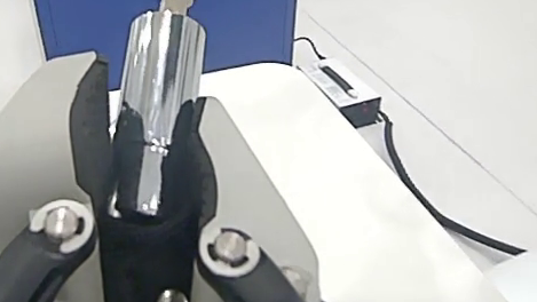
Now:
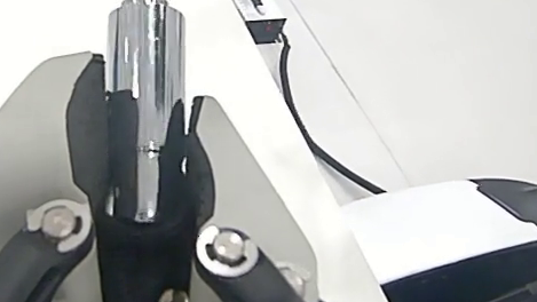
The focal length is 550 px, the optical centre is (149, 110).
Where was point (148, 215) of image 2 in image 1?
moved
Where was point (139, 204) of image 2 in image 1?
moved
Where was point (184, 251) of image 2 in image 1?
moved
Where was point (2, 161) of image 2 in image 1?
moved
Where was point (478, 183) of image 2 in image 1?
out of view
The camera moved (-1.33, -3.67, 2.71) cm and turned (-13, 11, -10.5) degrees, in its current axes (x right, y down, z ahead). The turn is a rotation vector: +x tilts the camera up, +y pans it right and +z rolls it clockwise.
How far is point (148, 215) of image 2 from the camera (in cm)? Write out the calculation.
Same point in image 1: it moved, so can't triangulate
Estimated depth ≈ 11.0 cm
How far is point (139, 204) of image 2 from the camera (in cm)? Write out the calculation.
Same point in image 1: it moved, so can't triangulate
Estimated depth ≈ 11.1 cm
